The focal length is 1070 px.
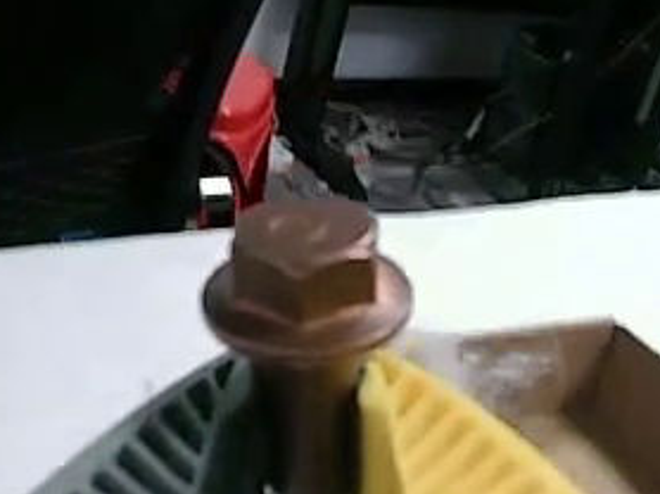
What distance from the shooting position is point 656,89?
2355mm

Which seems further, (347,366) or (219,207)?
(219,207)

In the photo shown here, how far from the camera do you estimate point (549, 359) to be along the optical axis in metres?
0.465

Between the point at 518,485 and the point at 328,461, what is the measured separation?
0.024 meters

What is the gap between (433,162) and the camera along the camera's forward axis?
2487mm

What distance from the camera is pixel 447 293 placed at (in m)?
0.586

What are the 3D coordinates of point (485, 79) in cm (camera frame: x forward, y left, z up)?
(277.6, -40.8, 43.9)

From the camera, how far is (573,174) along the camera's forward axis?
2.511 meters

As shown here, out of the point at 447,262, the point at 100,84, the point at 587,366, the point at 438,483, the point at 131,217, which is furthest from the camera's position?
the point at 131,217

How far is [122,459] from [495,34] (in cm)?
271.0

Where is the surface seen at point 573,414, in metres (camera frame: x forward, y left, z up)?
(0.489, -0.111, -0.076)

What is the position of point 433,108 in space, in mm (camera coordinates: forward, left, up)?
(2813, -274, 368)

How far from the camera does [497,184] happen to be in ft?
8.018

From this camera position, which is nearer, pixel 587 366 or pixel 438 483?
pixel 438 483

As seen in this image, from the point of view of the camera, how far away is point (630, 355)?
1.565ft

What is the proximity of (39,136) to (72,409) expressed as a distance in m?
0.325

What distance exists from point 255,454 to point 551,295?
50.9 cm

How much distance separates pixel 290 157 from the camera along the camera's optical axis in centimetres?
232.8

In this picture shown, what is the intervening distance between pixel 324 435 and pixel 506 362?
343 mm

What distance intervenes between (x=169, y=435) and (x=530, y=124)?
2446 millimetres

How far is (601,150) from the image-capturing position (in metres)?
2.527

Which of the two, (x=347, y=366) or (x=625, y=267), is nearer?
(x=347, y=366)

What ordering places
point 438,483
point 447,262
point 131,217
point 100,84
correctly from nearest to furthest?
point 438,483 → point 447,262 → point 100,84 → point 131,217
